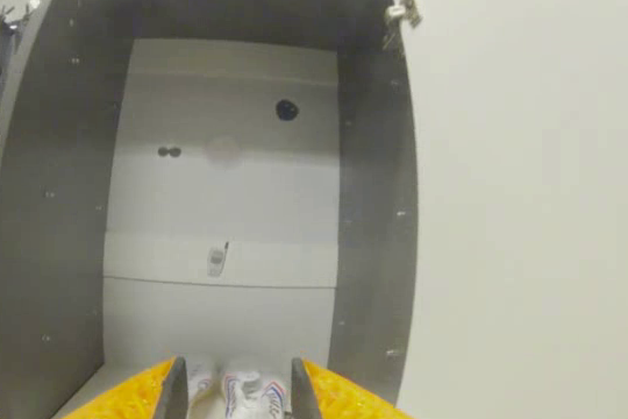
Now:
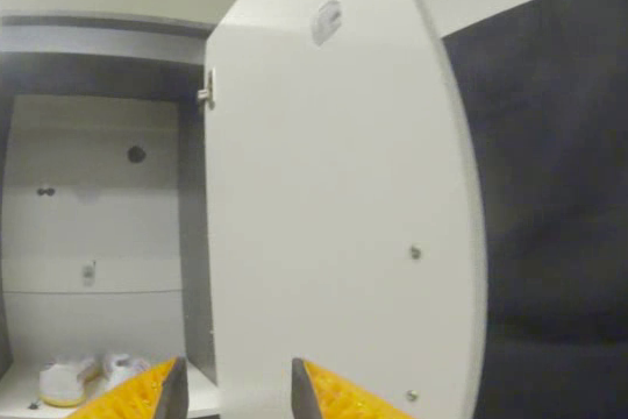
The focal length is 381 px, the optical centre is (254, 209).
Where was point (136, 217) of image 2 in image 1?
[284, 189]
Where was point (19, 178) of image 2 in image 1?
[135, 134]
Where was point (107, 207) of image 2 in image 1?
[249, 175]
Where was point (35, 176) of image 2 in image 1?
[156, 132]
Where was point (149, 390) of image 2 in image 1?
on the gripper
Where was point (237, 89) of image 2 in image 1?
out of view
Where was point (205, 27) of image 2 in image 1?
out of view
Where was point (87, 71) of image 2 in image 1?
out of view
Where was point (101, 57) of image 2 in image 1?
out of view
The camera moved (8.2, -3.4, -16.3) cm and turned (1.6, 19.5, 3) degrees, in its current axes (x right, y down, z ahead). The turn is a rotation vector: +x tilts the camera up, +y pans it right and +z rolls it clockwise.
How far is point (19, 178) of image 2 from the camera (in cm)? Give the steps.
Same point in image 1: (135, 134)
Lens distortion: too large to triangulate
Depth by eye ≈ 62.5 cm
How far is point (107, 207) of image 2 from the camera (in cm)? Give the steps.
Same point in image 1: (249, 175)
Lens distortion: too large to triangulate
Depth by eye ≈ 69.1 cm
